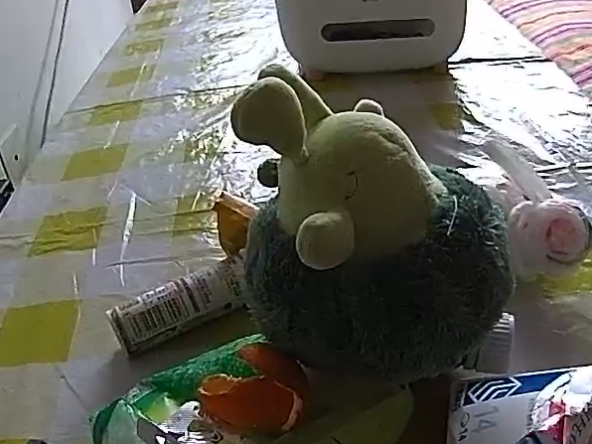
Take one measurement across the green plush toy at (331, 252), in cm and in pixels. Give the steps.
True size ≈ 9.2 cm
Edge pixels: (265, 336), (415, 150)
Size in pixels = √((415 - 265)² + (336 - 150)²) = 239 px
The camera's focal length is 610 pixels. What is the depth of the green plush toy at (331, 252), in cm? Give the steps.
Distance from the camera = focal length × true size / size in pixels = 610 × 9.2 / 239 = 23.5 cm
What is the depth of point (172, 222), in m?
0.45
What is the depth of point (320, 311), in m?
0.22
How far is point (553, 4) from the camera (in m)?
0.81
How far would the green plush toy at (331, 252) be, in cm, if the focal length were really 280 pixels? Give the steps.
Distance from the camera = focal length × true size / size in pixels = 280 × 9.2 / 239 = 10.8 cm
